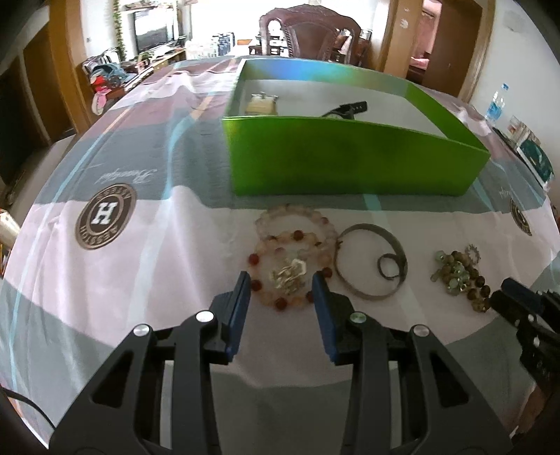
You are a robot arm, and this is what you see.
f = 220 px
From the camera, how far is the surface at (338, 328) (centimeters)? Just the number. 7.2
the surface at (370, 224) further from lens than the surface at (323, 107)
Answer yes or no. No.
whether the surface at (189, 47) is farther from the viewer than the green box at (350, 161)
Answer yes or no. Yes.
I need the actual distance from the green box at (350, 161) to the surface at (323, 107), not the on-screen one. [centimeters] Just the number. 17.9
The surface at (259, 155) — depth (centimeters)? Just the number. 14.5
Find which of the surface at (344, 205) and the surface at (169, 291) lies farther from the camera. surface at (344, 205)
